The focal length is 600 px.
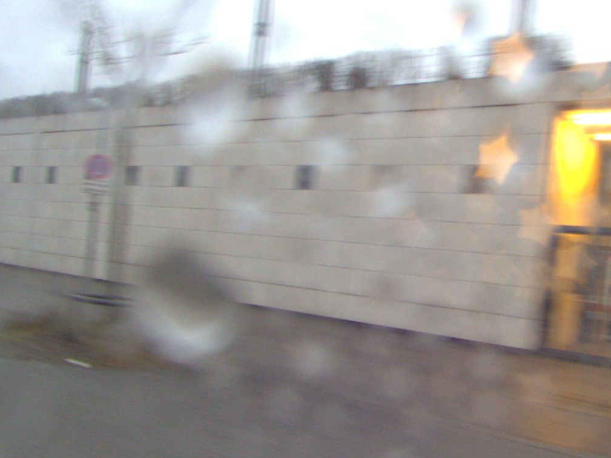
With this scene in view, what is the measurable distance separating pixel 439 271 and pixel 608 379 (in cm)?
456

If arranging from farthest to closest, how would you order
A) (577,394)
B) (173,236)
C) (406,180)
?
(173,236) → (406,180) → (577,394)

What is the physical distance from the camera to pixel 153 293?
1828 cm

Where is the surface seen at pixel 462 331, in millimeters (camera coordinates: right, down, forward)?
(3319, 2082, 12345)

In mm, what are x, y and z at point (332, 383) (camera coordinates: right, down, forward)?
(339, 1814, 7262)

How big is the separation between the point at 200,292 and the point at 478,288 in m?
8.67

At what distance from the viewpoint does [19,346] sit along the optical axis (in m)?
8.10

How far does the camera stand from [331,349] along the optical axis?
32.9 ft

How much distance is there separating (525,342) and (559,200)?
3030 mm

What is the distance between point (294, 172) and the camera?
16.0 meters

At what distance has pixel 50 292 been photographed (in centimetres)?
1590

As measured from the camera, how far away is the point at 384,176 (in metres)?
14.1

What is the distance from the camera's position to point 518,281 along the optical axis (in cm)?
1165

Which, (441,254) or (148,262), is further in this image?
(148,262)

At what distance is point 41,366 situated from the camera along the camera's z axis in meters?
7.06

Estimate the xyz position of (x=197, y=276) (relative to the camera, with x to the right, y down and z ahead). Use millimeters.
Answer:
(-3023, 1339, 17941)

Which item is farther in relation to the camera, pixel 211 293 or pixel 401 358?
pixel 211 293

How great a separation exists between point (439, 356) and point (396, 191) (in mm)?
4794

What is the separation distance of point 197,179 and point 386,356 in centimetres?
1034

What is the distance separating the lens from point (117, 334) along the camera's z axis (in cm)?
880

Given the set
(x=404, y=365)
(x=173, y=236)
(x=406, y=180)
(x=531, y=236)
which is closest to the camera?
(x=404, y=365)

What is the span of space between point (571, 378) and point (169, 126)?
569 inches

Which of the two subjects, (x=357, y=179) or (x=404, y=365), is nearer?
(x=404, y=365)
